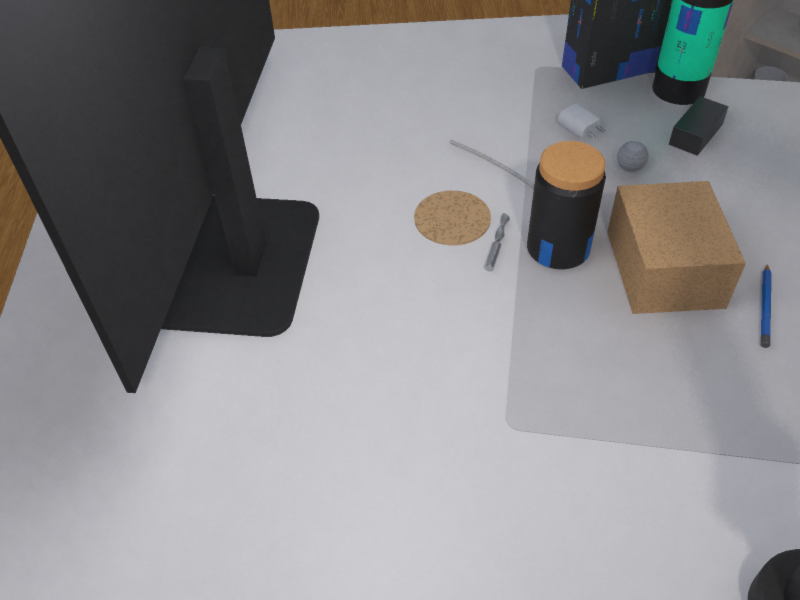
[request] Identify whichever of the pencil at (766, 308) and the monitor at (151, 165) lies farther from the camera.
[reply] The pencil
[request] ok so the spot at pixel (638, 305) and the spot at pixel (555, 7), which one is further away from the camera in this shot
[reply] The spot at pixel (555, 7)
[request] Work out whether the spot at pixel (32, 154) or the box at (674, 247) is the more distant one.
[reply] The box at (674, 247)
[request] how far away is the spot at pixel (15, 153) from the camera in this shot
[reply] 50.8 cm
[request] Can you tell me which is farther away, the jar at (565, 204) or the spot at pixel (638, 86)?
[reply] The spot at pixel (638, 86)
[request] Checking: how far is the spot at pixel (110, 295) from my camera right now?
[reply] 64.5 cm
